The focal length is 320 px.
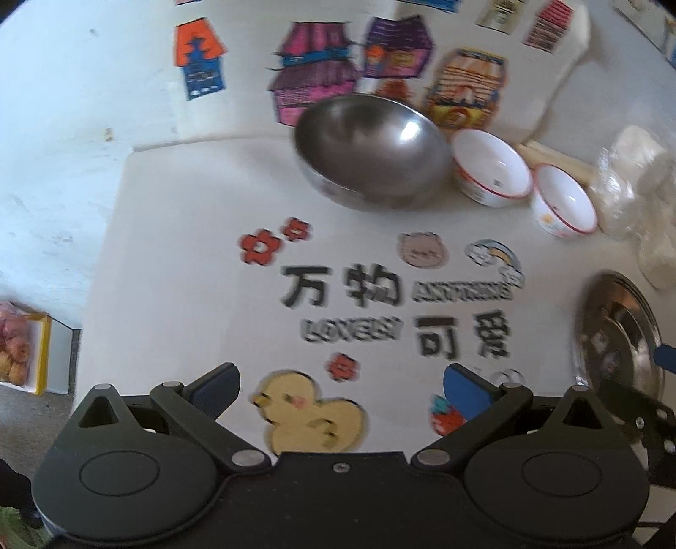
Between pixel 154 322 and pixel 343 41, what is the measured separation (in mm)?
266

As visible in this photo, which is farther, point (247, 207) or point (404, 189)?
point (247, 207)

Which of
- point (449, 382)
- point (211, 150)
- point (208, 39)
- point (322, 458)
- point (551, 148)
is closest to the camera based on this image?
point (322, 458)

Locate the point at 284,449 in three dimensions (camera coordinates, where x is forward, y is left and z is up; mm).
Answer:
(180, 36, -101)

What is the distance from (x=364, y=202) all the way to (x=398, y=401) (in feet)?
0.45

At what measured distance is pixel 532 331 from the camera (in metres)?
0.23

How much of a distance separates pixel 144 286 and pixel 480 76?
349 millimetres

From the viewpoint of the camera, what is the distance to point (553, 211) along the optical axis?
0.790 feet

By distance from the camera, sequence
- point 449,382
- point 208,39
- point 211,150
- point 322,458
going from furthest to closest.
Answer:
point 211,150 > point 208,39 > point 449,382 > point 322,458

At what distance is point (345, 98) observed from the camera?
0.24 meters

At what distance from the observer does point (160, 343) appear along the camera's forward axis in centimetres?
19.6

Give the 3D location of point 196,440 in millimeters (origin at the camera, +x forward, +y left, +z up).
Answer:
(63, 34, -35)

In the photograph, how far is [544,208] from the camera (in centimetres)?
24.8

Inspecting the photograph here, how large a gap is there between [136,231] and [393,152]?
0.23 metres

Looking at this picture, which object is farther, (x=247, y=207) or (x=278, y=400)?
(x=247, y=207)

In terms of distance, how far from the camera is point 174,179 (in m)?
0.25

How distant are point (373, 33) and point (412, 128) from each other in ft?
0.31

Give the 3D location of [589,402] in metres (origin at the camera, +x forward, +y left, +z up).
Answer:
(0.069, -0.075, -0.034)

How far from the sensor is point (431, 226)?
259mm

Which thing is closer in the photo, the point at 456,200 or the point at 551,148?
the point at 456,200

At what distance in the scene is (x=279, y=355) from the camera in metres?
0.20

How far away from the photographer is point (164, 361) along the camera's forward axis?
0.630ft

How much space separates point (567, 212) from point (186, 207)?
38.9 cm
